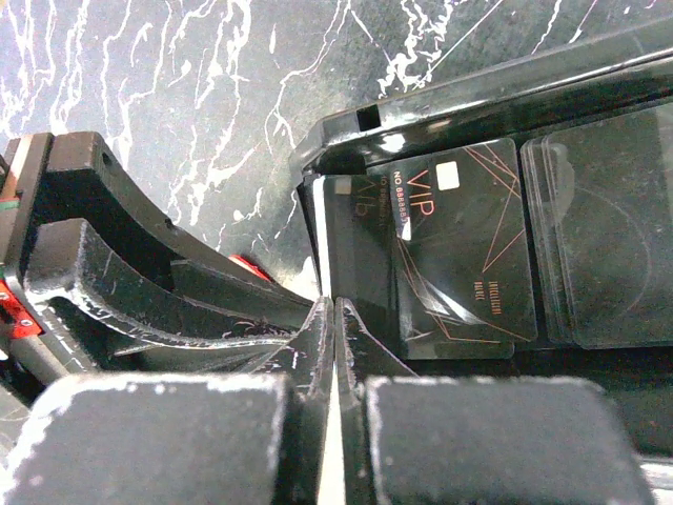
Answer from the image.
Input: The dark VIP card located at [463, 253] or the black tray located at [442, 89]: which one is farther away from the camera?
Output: The dark VIP card.
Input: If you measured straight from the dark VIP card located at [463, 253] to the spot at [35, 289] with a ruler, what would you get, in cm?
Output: 15.0 cm.
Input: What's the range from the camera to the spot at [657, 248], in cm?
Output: 15.0 cm.
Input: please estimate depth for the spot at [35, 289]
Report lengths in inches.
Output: 3.3 in.
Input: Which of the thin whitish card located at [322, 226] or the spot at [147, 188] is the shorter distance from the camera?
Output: The thin whitish card located at [322, 226].
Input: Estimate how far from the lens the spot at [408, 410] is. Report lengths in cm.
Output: 3.3 cm.
